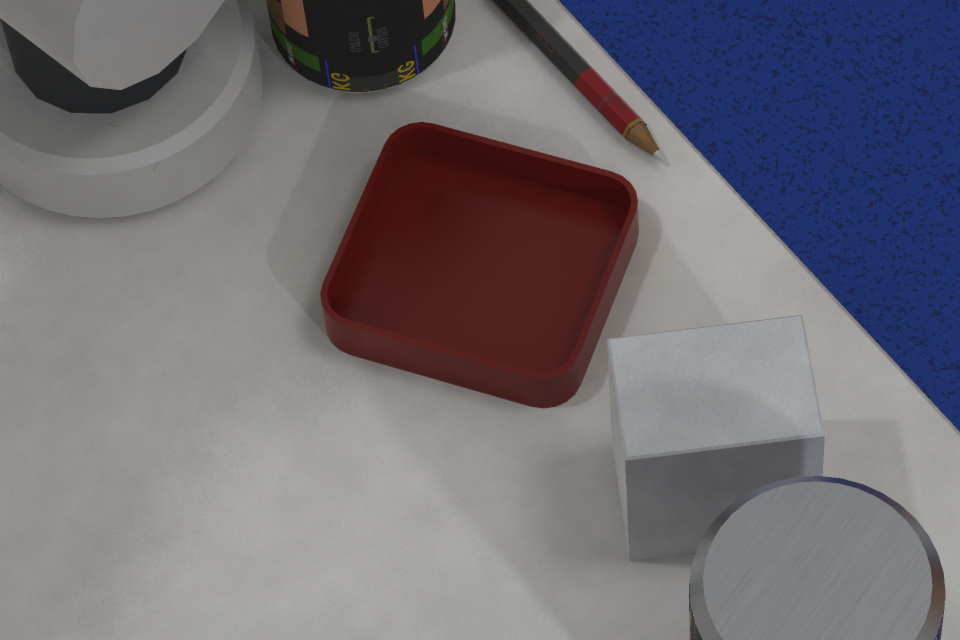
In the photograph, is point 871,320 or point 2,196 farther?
point 871,320

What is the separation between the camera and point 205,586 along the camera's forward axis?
117.1 centimetres

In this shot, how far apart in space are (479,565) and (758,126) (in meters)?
0.89

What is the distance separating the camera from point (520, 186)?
48.85 inches

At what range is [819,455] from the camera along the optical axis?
1.12 meters

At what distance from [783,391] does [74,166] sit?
0.867 feet

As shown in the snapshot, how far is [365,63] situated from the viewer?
124.8 cm

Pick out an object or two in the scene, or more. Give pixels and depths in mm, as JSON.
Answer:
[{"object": "box", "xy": [708, 424], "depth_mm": 1113}]

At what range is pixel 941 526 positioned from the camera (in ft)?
3.83

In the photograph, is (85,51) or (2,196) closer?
(85,51)

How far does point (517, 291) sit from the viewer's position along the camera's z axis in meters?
1.22

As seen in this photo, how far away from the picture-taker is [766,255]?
122.4 cm

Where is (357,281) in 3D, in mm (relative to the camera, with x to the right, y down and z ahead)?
(-42, -13, 1224)

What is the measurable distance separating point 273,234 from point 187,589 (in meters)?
0.14

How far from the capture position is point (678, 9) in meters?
2.07

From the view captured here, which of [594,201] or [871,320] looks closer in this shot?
[594,201]

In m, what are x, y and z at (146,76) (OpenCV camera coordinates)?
(-0.111, -0.081, 1.192)

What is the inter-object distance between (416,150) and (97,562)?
7.33 inches
